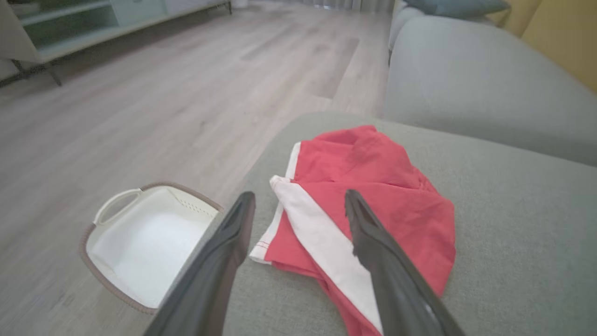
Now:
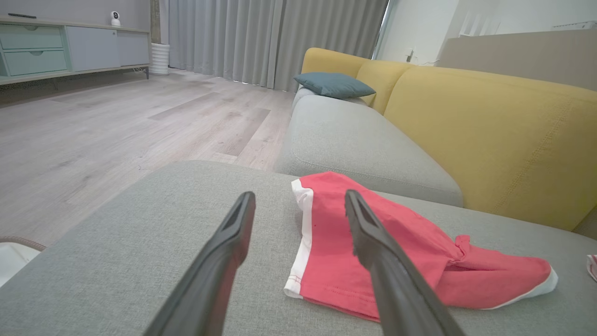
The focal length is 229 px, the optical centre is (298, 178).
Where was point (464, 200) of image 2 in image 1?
out of view
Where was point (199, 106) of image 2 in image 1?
[285, 40]
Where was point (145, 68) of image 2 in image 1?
[227, 3]
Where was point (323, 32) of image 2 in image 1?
out of view
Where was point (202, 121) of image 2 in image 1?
[291, 59]
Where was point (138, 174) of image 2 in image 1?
[244, 119]
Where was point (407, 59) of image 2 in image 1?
out of view
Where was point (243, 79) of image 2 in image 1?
[325, 2]
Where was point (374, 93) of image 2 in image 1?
[508, 8]
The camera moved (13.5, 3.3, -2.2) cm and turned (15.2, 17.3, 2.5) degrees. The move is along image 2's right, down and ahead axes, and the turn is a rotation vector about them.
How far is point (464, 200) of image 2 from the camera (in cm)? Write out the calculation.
In image 1: out of view, so can't triangulate
Estimated depth ~ 71.2 cm
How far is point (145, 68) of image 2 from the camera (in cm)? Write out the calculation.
In image 1: (227, 3)
Lens distortion: small
With the camera's turn undone = (227, 3) rotated by (-15.2, -17.3, -2.5) degrees = (153, 72)
Disparity in x = 153 - 145 = 8 px, too small to triangulate
Estimated depth ~ 254.1 cm
